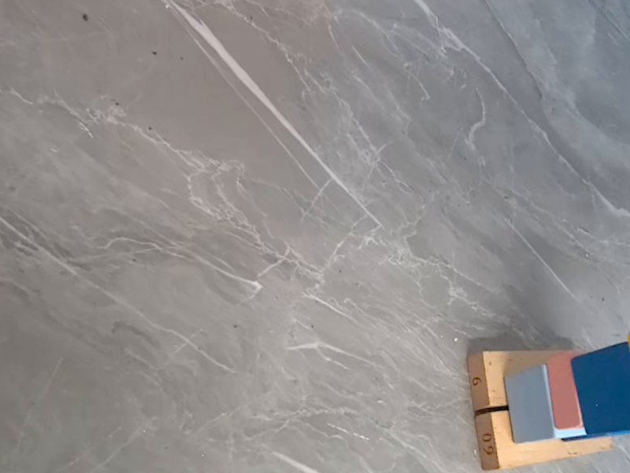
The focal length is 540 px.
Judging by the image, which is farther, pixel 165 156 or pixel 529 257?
pixel 529 257

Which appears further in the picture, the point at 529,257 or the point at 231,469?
the point at 529,257

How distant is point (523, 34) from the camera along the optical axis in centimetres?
36.4

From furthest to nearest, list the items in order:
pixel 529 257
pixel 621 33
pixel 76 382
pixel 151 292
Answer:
pixel 621 33 → pixel 529 257 → pixel 151 292 → pixel 76 382

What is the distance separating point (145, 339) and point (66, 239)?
0.148 ft

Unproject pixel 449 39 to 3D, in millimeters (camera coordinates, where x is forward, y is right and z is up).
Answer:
(337, 84, 109)

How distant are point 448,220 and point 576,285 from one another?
0.296 feet

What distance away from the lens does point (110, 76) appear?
0.257 metres

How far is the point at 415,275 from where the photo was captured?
0.874ft

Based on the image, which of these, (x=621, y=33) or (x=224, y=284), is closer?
(x=224, y=284)

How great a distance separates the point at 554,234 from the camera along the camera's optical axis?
0.307 m

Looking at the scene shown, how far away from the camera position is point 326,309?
9.65 inches

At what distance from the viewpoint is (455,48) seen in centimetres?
33.6

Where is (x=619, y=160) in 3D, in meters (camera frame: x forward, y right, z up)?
(0.353, 0.211, 0.049)

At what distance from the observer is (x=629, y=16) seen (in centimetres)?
41.9

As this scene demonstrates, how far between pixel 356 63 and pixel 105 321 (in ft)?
0.582

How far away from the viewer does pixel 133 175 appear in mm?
243

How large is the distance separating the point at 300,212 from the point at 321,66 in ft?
0.263

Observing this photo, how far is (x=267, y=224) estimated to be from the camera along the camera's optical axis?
0.828 ft

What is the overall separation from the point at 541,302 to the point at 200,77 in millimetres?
203

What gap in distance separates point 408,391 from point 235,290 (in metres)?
0.088

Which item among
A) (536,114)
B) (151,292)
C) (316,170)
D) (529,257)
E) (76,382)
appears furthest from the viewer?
(536,114)

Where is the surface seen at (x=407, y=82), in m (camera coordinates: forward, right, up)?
(0.313, 0.054, 0.079)
